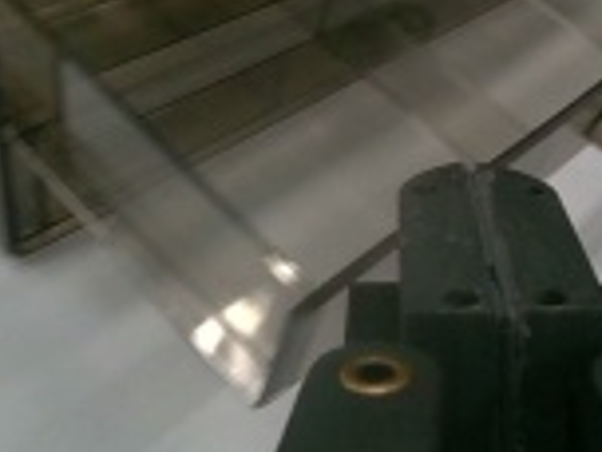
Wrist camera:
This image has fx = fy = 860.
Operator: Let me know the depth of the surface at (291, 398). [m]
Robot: Maybe 0.183 m.
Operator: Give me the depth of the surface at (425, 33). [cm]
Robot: Roughly 27.6 cm.
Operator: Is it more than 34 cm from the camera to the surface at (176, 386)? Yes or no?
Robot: no
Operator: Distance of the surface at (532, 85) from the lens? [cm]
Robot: The surface at (532, 85) sits about 27.4 cm away.
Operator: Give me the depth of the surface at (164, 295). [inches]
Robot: It's about 6.3 in away.
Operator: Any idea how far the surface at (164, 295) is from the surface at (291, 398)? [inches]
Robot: Just about 1.6 in.
